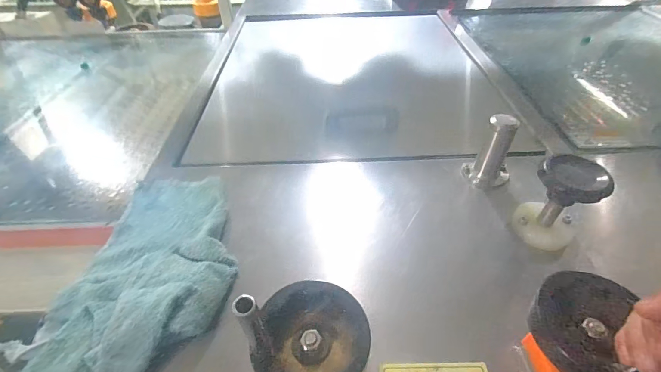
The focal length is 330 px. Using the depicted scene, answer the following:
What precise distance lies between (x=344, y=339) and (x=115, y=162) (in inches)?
45.72

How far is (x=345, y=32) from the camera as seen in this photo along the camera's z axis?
117.9cm

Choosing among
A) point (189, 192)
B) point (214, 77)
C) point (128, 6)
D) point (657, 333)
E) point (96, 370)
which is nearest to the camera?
point (657, 333)

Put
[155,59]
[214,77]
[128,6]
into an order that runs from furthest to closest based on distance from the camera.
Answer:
[128,6], [155,59], [214,77]

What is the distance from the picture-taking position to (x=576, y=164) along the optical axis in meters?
0.41

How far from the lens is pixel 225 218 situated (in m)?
0.47

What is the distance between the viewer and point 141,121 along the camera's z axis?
1067 mm

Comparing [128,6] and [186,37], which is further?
[128,6]

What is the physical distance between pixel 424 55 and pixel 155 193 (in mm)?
828

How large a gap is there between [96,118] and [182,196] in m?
0.80

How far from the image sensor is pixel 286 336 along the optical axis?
0.28 m

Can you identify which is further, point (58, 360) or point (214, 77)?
point (214, 77)

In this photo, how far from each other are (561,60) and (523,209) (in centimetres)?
59.3

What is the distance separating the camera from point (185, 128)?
62.9 cm

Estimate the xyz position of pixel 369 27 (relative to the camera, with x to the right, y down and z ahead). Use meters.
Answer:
(0.138, -0.569, 1.180)

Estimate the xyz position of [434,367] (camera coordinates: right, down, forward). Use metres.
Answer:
(0.107, 0.186, 0.337)

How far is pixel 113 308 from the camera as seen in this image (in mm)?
357

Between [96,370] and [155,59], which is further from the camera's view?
[155,59]

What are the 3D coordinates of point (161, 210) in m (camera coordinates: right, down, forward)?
(-0.249, 0.036, 0.484)

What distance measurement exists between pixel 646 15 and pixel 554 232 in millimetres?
1078

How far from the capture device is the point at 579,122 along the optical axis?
2.126 ft

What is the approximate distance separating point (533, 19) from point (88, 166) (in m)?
1.54

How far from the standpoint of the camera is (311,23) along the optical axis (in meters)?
1.19
